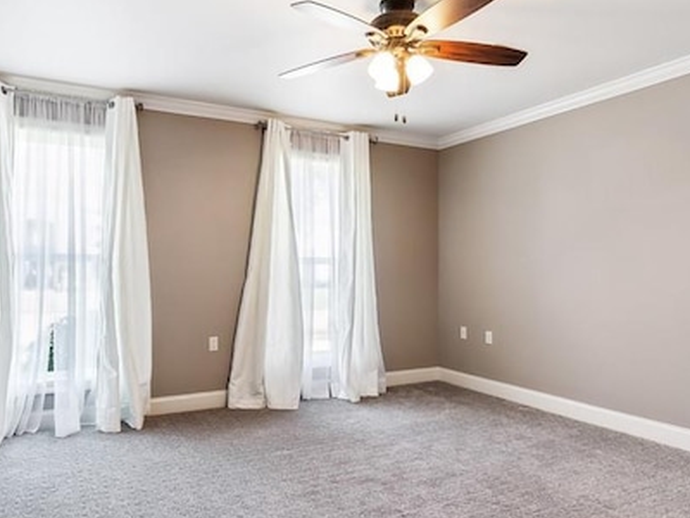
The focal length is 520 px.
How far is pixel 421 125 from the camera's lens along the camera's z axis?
496cm

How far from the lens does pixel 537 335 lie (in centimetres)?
450

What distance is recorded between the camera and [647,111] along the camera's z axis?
12.5 feet

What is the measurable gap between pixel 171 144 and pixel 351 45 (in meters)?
1.74

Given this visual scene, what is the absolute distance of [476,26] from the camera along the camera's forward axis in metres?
2.99

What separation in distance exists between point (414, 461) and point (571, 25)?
103 inches

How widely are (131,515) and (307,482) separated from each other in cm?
92

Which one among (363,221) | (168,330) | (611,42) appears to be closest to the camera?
(611,42)

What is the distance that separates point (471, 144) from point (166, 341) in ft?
11.0

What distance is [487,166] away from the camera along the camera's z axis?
5011 millimetres

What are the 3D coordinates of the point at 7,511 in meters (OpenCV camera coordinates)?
(-1.59, 1.19, 2.29)

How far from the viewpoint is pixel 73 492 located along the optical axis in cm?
253

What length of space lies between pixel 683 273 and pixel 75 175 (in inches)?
165

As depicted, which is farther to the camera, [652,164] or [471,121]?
[471,121]

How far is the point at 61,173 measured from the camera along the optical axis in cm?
361

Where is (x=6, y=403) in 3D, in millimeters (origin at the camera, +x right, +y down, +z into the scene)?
(-2221, 942, 3198)

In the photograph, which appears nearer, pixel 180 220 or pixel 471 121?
pixel 180 220

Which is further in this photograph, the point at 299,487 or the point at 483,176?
the point at 483,176

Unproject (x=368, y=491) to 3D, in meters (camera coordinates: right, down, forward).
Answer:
(0.11, 1.22, 2.71)

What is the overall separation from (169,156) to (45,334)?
1.64m

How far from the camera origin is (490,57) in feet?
8.76

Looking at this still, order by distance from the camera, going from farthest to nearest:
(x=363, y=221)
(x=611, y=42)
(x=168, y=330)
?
(x=363, y=221)
(x=168, y=330)
(x=611, y=42)

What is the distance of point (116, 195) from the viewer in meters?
3.68
